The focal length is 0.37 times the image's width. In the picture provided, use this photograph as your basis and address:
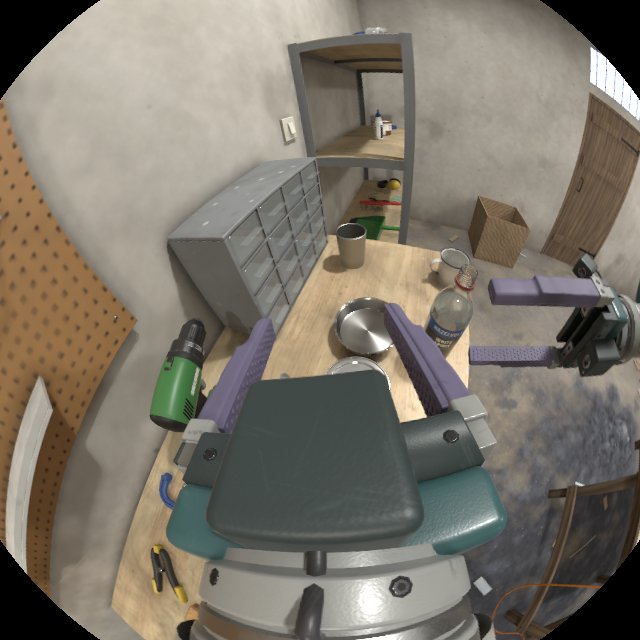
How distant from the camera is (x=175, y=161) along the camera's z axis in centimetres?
32.0

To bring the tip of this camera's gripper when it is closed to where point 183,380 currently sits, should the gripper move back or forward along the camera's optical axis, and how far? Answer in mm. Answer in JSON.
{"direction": "forward", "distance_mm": 113}

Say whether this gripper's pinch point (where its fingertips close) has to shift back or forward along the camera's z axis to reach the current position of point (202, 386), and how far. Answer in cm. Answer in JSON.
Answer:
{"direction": "forward", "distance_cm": 18.7}

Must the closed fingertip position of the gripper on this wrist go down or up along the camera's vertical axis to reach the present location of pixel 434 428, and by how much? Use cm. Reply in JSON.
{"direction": "down", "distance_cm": 2.9}

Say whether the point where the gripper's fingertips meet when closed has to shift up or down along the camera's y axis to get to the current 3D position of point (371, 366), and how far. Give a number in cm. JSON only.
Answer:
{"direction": "down", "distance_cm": 7.2}

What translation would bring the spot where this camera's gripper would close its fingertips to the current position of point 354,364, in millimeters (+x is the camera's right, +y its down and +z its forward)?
(49, 70, 197)

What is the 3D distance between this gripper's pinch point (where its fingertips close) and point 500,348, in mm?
175

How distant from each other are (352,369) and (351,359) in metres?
0.017

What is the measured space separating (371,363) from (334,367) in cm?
5.9

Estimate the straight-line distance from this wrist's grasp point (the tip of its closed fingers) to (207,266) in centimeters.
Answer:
32.5

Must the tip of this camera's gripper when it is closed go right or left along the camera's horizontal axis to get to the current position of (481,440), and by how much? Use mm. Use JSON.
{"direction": "right", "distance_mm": 45}

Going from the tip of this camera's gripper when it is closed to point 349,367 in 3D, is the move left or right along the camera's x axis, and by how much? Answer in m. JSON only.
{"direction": "right", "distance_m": 0.041}

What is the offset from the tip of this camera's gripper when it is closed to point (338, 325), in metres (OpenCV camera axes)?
(0.036, 0.012, 0.361)

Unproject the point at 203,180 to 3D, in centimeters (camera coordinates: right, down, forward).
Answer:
(-25.5, -30.5, 40.5)

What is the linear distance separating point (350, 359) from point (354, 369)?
1.8 cm

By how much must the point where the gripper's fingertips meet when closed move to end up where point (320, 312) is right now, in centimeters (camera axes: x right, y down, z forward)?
(-0.5, -2.0, 42.0)

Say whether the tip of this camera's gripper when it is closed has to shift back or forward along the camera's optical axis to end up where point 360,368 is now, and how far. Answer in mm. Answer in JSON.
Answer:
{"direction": "forward", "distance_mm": 191}

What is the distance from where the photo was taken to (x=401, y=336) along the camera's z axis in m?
0.123

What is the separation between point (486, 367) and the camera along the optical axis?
126.5cm

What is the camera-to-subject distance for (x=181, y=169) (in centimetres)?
34.1
